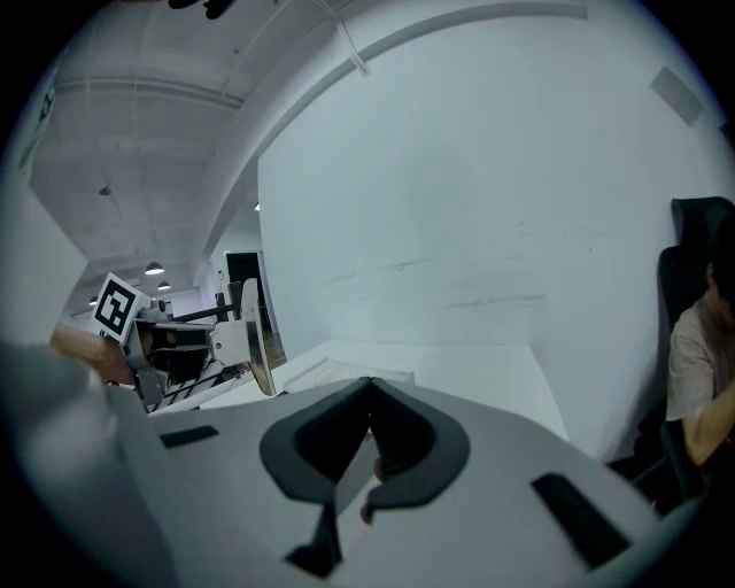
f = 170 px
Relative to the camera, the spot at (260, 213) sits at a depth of 109.8 cm.
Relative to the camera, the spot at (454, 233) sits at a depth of 47.4 cm.
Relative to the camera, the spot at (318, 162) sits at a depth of 71.1 cm.
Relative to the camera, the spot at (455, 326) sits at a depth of 51.8 cm.
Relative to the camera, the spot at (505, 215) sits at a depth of 38.3 cm.
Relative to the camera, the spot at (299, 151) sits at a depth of 77.9 cm.
